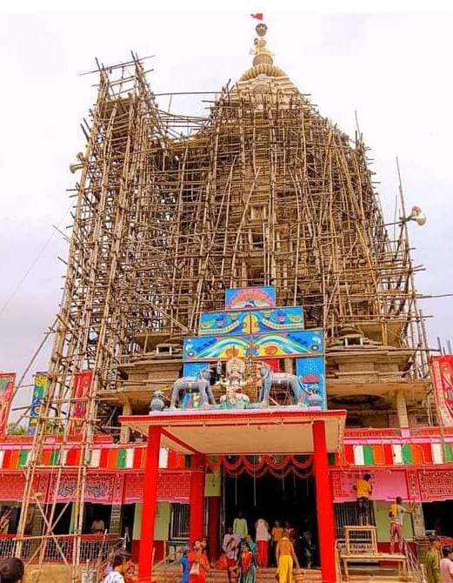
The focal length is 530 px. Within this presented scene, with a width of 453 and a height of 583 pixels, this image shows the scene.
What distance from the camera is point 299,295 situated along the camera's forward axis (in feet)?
71.4

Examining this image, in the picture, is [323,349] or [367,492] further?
[323,349]

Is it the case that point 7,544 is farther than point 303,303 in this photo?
No

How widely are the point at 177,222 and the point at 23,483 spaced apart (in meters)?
12.3

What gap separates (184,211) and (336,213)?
701 centimetres

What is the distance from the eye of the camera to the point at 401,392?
1836 centimetres

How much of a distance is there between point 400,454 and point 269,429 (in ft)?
17.9

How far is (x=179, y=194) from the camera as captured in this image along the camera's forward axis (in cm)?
2517

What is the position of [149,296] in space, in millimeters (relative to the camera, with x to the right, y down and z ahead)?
(-3347, 207, 22906)

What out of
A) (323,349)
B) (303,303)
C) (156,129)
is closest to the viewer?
(323,349)

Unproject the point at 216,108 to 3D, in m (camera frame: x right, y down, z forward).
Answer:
(-0.52, -9.11, 26.38)

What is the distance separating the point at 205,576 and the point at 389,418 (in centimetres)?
1100

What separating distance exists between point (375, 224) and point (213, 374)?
45.5 ft

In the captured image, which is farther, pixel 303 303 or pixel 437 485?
pixel 303 303

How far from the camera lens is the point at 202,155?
86.8ft

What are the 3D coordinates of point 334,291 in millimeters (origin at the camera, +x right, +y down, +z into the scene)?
(4161, 17, 20438)

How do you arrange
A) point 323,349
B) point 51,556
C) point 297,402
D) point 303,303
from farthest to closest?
1. point 303,303
2. point 323,349
3. point 51,556
4. point 297,402

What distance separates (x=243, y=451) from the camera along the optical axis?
1516 cm

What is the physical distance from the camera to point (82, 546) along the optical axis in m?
15.1

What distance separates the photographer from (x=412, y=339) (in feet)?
66.0

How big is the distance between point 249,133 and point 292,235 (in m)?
5.91

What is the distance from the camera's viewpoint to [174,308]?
2219cm

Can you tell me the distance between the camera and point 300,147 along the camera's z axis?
82.0 ft
